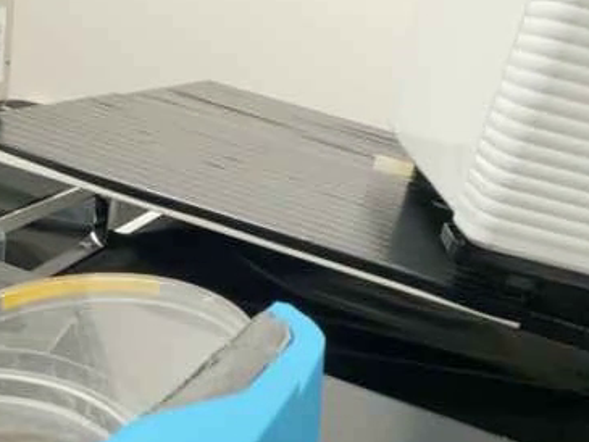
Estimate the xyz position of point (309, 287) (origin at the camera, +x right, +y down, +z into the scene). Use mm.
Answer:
(15, 71, 768)

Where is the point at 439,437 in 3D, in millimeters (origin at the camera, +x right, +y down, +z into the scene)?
(51, 77, 254)

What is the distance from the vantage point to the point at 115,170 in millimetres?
488

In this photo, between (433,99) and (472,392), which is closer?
(433,99)

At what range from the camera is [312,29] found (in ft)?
3.405

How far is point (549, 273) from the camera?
14.84 inches

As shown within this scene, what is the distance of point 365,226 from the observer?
50.8 centimetres

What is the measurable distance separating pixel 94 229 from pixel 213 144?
17.8 centimetres

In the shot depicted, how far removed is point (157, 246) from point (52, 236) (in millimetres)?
107

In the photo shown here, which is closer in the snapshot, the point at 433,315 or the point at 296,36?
the point at 433,315

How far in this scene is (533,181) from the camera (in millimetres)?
350

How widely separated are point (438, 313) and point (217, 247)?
0.821ft

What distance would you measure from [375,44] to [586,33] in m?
0.715

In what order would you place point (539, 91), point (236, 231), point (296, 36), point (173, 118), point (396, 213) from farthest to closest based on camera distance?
point (296, 36), point (173, 118), point (396, 213), point (236, 231), point (539, 91)

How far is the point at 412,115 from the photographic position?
0.593 m

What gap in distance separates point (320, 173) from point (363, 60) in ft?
1.482

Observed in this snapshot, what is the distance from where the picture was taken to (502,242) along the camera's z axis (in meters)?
0.361

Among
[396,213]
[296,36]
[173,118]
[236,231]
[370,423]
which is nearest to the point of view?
[370,423]

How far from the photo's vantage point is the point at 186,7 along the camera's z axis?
1070mm

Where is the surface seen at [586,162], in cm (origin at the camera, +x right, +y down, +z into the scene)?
(13.6, -2.7, 34.4)

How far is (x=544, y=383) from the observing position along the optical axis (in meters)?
0.698

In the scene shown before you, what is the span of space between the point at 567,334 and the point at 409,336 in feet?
1.041

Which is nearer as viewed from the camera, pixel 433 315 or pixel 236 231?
pixel 236 231
